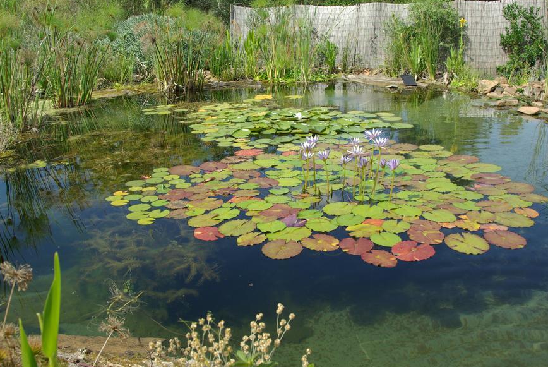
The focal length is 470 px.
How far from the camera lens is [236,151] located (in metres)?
4.40

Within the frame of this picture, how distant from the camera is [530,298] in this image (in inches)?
85.0

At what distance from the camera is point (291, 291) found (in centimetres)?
225

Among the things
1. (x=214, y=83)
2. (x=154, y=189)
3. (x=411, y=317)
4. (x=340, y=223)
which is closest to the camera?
(x=411, y=317)

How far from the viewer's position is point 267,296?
222cm

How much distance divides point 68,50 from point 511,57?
24.1 ft

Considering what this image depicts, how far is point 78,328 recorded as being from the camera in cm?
204

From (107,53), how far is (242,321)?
24.3 feet

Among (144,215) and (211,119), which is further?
(211,119)

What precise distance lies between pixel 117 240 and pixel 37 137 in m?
3.11

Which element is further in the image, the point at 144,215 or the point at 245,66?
the point at 245,66

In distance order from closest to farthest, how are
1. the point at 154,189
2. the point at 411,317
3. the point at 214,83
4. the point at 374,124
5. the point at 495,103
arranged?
the point at 411,317 < the point at 154,189 < the point at 374,124 < the point at 495,103 < the point at 214,83

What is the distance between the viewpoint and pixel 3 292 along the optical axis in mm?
2315

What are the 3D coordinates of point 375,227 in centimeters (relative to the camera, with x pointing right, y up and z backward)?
(59, -26, -275)

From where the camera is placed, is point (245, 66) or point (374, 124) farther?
point (245, 66)

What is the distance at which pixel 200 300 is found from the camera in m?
2.21

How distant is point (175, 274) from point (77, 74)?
5646 millimetres

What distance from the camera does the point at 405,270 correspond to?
2422 millimetres

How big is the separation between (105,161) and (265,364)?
11.0 ft

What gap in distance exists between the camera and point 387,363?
1.79 metres

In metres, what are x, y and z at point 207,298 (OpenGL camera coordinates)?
(-0.31, -0.54, -2.22)

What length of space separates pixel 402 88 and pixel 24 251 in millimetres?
6881

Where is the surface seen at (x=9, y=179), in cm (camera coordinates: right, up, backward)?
(-221, 4, -390)
